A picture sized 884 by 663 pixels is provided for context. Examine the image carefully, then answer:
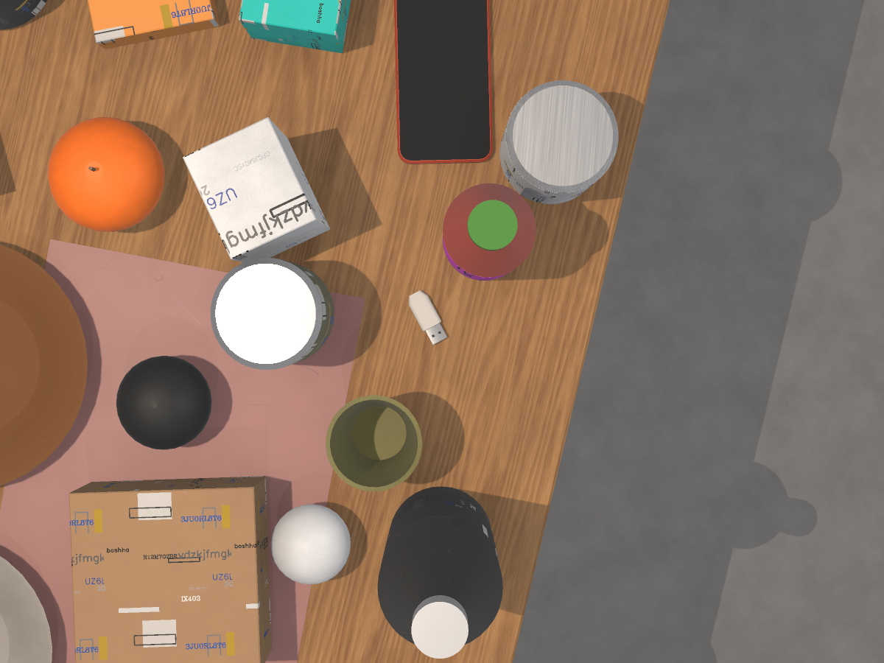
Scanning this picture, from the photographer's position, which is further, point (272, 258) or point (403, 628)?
point (272, 258)

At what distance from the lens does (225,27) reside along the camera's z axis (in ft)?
3.427

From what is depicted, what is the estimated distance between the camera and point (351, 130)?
104.6cm

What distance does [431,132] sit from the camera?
1.037 m

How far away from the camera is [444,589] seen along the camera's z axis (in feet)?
2.570

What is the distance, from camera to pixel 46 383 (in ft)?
3.415

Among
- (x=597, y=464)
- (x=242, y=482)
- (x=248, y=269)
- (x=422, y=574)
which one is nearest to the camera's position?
(x=422, y=574)

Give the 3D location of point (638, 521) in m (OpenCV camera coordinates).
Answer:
(0.268, 0.260, 1.952)

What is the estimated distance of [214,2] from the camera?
1042 mm

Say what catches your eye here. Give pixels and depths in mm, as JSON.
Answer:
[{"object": "ball", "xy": [310, 544], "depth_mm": 994}, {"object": "USB stick", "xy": [426, 316], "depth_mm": 1041}]

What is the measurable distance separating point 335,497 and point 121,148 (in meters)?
0.294

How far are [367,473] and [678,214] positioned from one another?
1.048 metres

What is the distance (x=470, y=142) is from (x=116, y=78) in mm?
264

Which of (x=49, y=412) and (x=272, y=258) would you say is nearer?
(x=272, y=258)

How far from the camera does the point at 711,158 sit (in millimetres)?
1944

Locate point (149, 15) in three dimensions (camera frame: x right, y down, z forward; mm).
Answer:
(-208, -225, 1016)

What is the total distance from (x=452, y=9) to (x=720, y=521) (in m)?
1.104

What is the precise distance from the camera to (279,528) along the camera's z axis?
100.8cm
